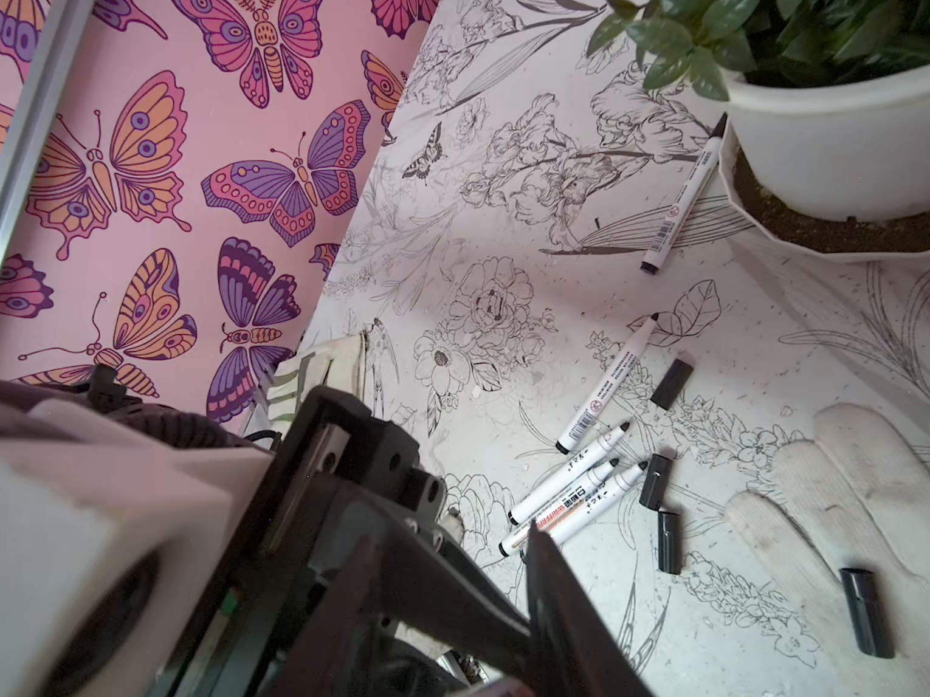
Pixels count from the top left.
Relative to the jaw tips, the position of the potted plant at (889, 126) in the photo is higher.
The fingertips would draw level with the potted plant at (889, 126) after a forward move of 4.8 in.
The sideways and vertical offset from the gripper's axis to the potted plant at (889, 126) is 7.2 in right and 3.1 in up.
